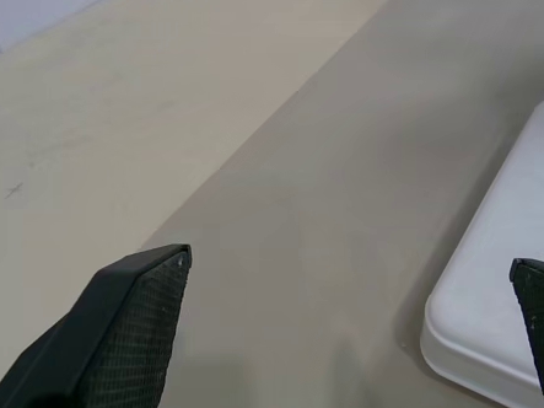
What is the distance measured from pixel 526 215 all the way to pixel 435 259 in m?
0.045

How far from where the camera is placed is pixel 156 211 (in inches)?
11.79

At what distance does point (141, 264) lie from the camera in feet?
0.272

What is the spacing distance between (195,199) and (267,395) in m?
0.149

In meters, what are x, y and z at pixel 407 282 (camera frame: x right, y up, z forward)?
(0.062, -0.036, 0.218)

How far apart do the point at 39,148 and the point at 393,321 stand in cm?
30.9

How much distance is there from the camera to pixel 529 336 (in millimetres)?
92

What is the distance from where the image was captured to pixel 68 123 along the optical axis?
40.8 centimetres

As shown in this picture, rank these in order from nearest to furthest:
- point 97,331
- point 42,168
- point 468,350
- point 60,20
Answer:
point 97,331 → point 468,350 → point 42,168 → point 60,20

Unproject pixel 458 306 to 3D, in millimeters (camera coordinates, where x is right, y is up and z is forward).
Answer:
(69, -38, 173)

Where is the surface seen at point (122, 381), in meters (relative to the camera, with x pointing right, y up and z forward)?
(-0.021, -0.025, 0.068)

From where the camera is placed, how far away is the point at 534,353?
0.295 feet

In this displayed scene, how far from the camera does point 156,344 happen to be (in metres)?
0.082

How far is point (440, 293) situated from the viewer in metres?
0.179

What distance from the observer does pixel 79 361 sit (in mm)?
60

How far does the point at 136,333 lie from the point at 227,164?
25.8cm

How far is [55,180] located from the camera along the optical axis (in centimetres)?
34.5

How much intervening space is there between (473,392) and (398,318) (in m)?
0.043

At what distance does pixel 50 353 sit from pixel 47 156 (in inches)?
13.56

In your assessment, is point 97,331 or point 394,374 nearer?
point 97,331

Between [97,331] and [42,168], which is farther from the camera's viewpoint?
[42,168]

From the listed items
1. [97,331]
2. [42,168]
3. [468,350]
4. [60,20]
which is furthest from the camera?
[60,20]
